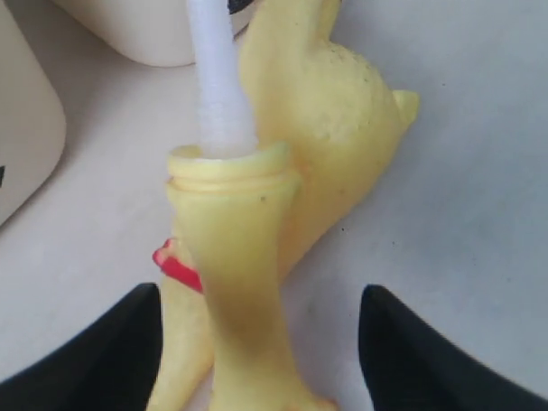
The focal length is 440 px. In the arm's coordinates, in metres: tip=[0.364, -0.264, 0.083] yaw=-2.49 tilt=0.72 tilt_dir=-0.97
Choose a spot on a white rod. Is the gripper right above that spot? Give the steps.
White rod: at (219, 126)
Where the gripper would land: (260, 322)
Offset right in the image ~ -0.014 m
Offset up in the image ~ 0.053 m
Image right, in the arm's axes = (cos(yaw), sin(yaw)) = (cos(-2.49), sin(-2.49)) = (-0.795, -0.606)
Image up, in the arm's axes = (-sin(yaw), cos(yaw)) = (0.606, -0.795)
Move = offset right * image right + offset up * image up = -0.014 * (-0.795, -0.606) + 0.053 * (0.606, -0.795) = (0.043, -0.034) m
Goal = tip + move = (0.364, -0.264) + (0.043, -0.034) = (0.407, -0.298) m
Distance to move = sqrt(0.043**2 + (-0.034)**2) = 0.055 m
Lined up (within 0.02 m)? 0.055 >= 0.02, so no
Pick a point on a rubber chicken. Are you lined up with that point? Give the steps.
Rubber chicken: at (322, 101)
Where the gripper would land: (260, 322)
Offset right in the image ~ 0.023 m
Offset up in the image ~ 0.080 m
Image right, in the arm's axes = (cos(yaw), sin(yaw)) = (cos(-2.49), sin(-2.49)) = (-0.795, -0.606)
Image up, in the arm's axes = (-sin(yaw), cos(yaw)) = (0.606, -0.795)
Move = offset right * image right + offset up * image up = 0.023 * (-0.795, -0.606) + 0.080 * (0.606, -0.795) = (0.030, -0.078) m
Goal = tip + move = (0.364, -0.264) + (0.030, -0.078) = (0.394, -0.342) m
Distance to move = sqrt(0.030**2 + (-0.078)**2) = 0.084 m
Lined up (within 0.02 m)? 0.084 >= 0.02, so no
